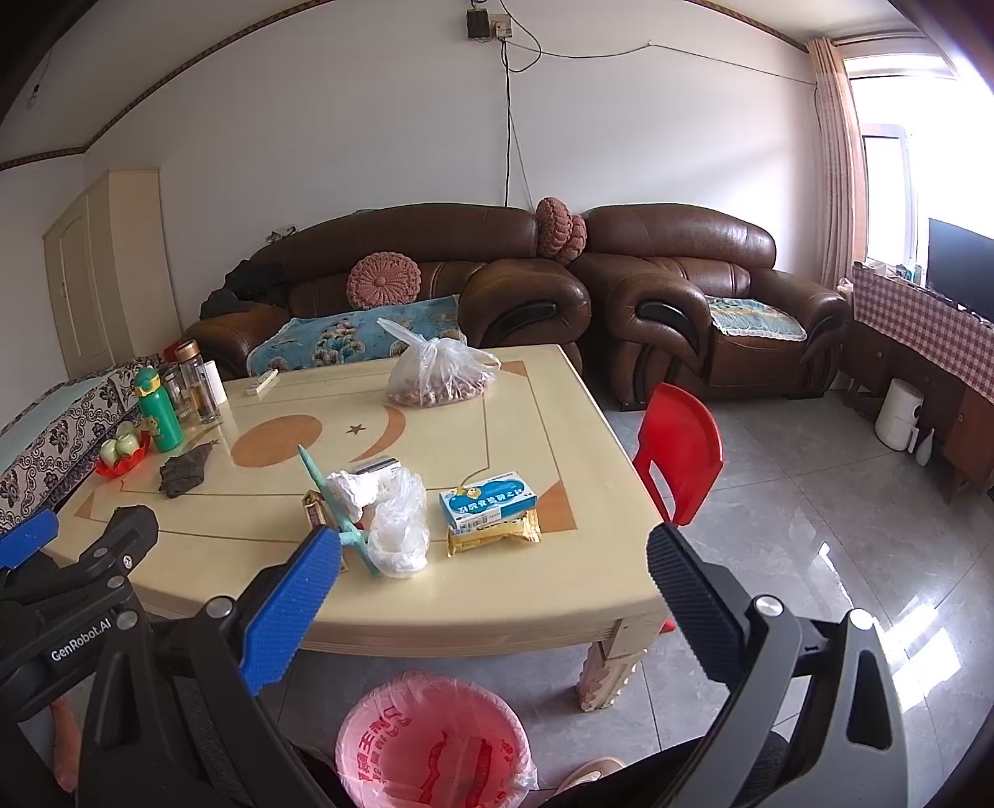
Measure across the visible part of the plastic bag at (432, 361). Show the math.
Physical span ≈ 14.2 cm
Opposite edges: (420, 406), (440, 338)
Apparent span = √((440 - 420)² + (406 - 338)²) = 71 px
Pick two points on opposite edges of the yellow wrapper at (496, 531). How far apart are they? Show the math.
Physical span ≈ 10.7 cm
Opposite edges: (448, 539), (539, 525)
Apparent span = √((539 - 448)² + (539 - 525)²) = 92 px
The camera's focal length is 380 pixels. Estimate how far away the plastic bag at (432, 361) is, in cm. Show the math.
Distance from the camera = focal length · physical span / apparent span = 380 · 14.2 / 71 = 76.0 cm
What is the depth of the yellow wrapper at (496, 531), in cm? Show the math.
Distance from the camera = focal length · physical span / apparent span = 380 · 10.7 / 92 = 44.2 cm
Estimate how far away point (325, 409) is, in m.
0.777
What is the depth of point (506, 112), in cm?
165.9
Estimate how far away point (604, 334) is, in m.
1.487
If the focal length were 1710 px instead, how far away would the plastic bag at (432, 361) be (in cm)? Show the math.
Distance from the camera = focal length · physical span / apparent span = 1710 · 14.2 / 71 = 342.0 cm
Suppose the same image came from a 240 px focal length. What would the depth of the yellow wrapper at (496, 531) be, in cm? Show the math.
Distance from the camera = focal length · physical span / apparent span = 240 · 10.7 / 92 = 27.9 cm
